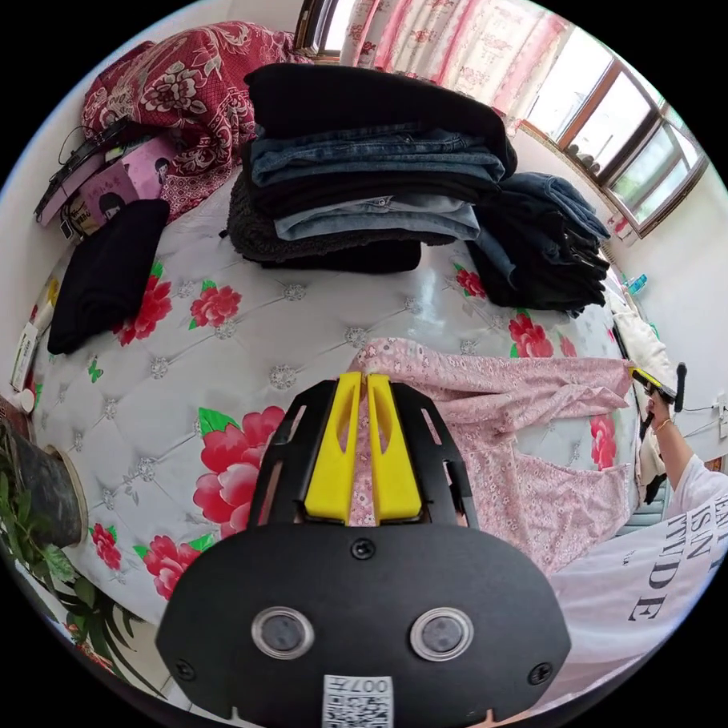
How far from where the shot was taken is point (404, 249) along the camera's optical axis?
343 mm

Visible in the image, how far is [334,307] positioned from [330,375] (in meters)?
0.111

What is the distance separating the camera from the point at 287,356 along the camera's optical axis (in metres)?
0.299

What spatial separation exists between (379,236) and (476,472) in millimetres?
376

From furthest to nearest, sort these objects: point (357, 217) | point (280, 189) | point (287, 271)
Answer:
point (287, 271) > point (357, 217) > point (280, 189)

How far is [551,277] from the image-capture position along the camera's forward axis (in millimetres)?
356

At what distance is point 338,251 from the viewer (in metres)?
0.334

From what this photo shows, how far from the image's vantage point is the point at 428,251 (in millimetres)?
446

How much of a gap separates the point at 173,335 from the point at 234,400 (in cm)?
15.5

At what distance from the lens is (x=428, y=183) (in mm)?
221

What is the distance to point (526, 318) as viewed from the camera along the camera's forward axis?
442 millimetres

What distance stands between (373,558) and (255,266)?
0.415 m

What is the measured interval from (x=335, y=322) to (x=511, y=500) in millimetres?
400

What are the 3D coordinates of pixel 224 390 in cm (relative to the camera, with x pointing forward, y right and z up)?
(26.5, -18.5, -3.3)

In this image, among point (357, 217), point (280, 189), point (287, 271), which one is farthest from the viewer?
point (287, 271)

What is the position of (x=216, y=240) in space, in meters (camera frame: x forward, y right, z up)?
(0.348, -0.288, 0.243)

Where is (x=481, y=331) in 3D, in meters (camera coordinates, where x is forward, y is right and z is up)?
(0.391, 0.223, 0.063)

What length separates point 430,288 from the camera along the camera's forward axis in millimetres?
401

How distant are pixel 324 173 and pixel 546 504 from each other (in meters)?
0.624

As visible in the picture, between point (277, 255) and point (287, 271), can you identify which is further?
point (287, 271)

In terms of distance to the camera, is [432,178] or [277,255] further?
[277,255]

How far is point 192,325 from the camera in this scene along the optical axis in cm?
28.5

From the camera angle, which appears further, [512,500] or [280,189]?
[512,500]
